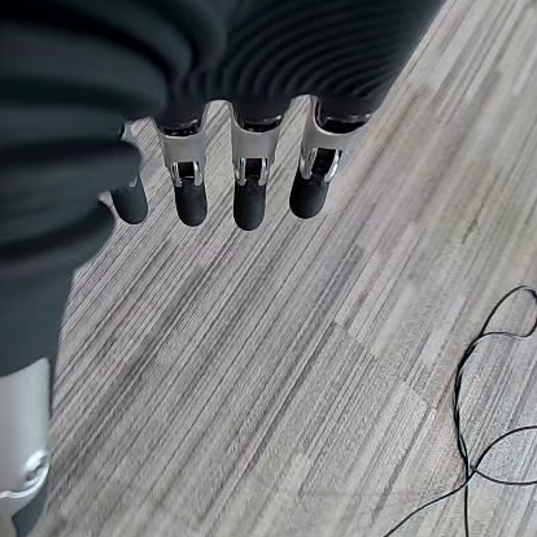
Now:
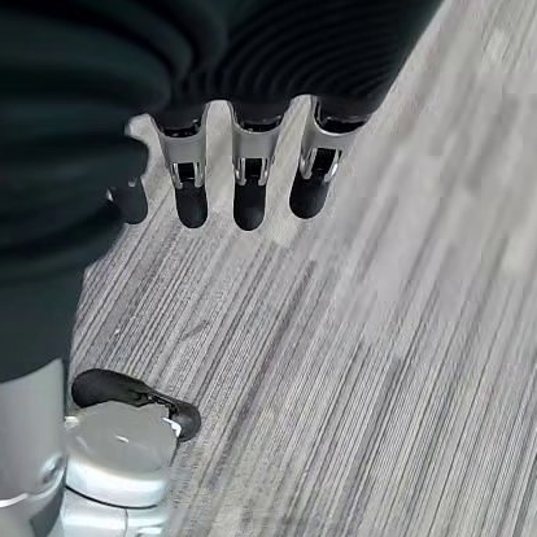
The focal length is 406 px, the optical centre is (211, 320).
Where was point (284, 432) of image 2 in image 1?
hidden
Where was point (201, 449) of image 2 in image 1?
out of view
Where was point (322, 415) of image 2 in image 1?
[104, 322]
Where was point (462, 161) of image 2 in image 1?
hidden
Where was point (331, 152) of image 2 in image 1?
on the gripper
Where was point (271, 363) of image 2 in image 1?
hidden
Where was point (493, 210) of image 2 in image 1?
hidden
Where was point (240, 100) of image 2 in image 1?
on the gripper
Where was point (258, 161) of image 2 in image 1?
on the gripper
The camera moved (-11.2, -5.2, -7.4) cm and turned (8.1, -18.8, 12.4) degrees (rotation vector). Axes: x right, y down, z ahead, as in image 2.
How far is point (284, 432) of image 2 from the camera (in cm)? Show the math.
In image 1: hidden, so can't triangulate
Depth ≈ 57.3 cm
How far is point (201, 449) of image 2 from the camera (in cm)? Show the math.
In image 1: out of view, so can't triangulate
Depth ≈ 56.0 cm
